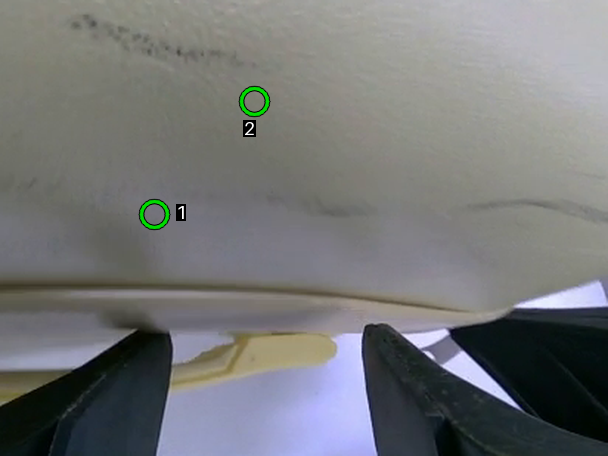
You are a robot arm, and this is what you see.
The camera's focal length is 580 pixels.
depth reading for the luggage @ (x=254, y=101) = 3.1 inches
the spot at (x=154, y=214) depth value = 3.8 inches
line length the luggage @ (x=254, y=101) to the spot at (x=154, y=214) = 1.1 inches
